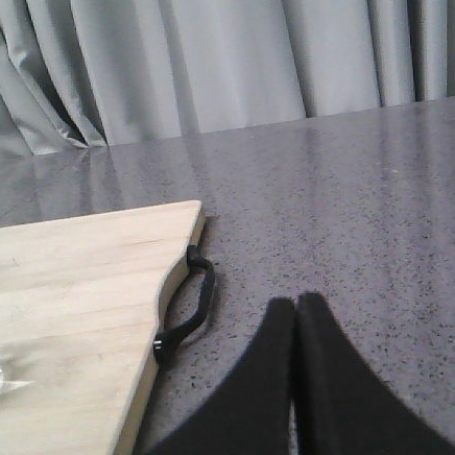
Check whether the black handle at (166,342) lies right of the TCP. No.
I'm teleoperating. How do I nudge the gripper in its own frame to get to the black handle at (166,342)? 2.7 in left, then 3.6 in down, then 4.7 in forward.
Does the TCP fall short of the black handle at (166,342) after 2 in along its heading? Yes.
